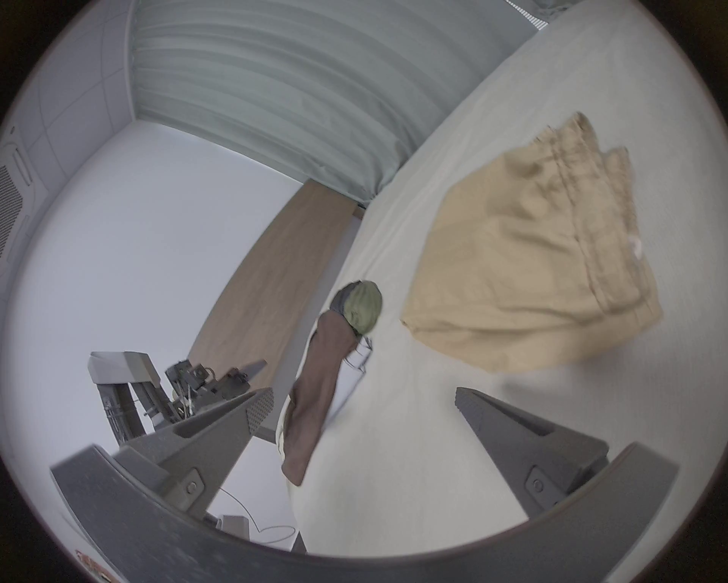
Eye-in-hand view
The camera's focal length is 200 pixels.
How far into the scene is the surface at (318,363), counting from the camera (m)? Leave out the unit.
0.429
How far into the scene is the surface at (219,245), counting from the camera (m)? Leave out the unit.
0.894
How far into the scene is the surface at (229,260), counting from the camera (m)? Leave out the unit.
0.893
